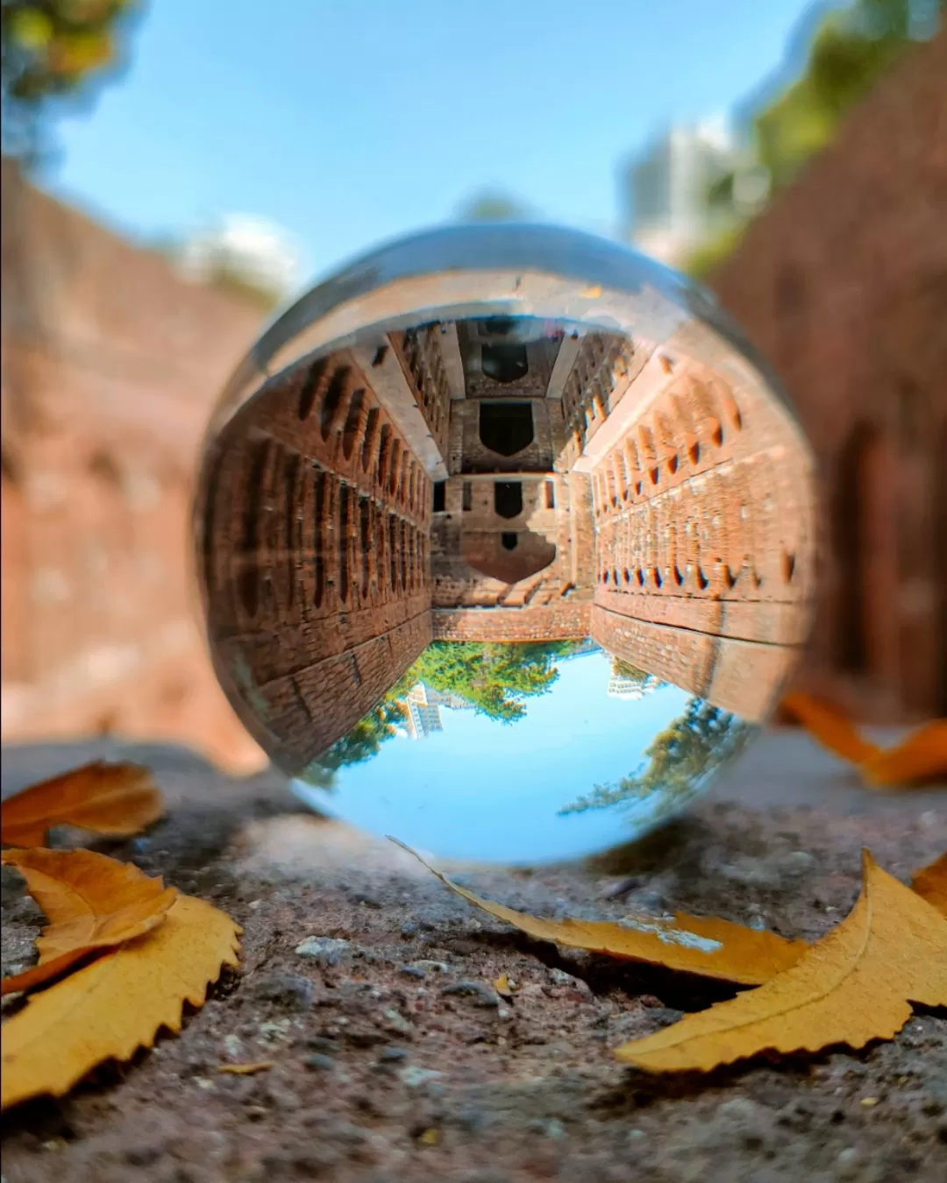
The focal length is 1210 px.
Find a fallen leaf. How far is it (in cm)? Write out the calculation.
Location: (658, 940)
Edge pixels: (395, 841), (793, 962)
Size in the image = √((793 − 395)² + (962 − 841)²) = 416 px
Physical size ≈ 4.8 cm
Depth = focal length × physical size ÷ size in the image = 1210 × 4.8 ÷ 416 = 14.0 cm
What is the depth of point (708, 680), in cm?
16.0
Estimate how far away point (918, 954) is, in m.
0.136
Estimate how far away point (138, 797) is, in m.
0.196
